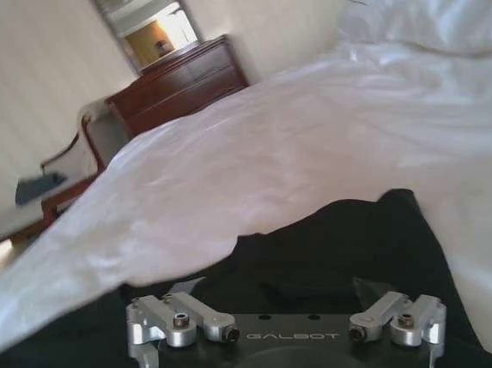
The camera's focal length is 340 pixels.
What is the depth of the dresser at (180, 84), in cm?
291.2
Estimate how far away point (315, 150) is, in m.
0.505
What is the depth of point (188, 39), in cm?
301.4
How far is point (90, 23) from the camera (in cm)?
295.3
